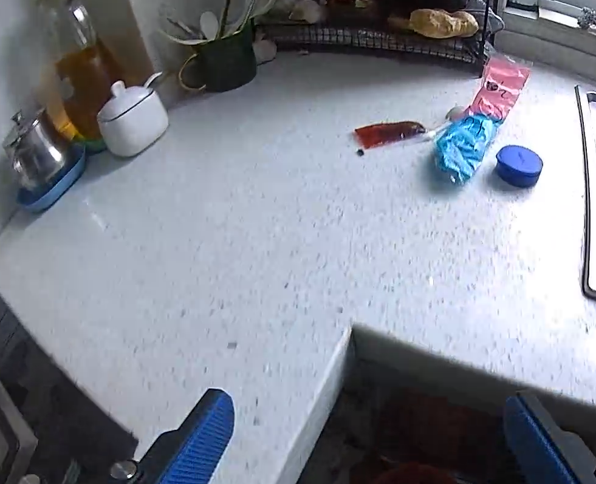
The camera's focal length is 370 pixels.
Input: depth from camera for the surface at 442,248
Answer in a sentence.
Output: It's roughly 26.0 cm from the lens.
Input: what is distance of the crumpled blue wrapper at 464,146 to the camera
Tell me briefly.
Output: About 30.8 cm.
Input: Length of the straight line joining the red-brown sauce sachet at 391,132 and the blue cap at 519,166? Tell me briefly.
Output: 13.4 cm
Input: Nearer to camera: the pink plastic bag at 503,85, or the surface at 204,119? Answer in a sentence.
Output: The nearer one is the pink plastic bag at 503,85.
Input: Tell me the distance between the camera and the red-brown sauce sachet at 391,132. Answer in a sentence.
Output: I'd estimate 36.2 cm.
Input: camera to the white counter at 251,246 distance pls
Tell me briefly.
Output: Roughly 29.6 cm from the viewpoint.
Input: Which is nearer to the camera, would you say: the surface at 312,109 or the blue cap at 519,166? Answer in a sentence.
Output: It's the blue cap at 519,166.
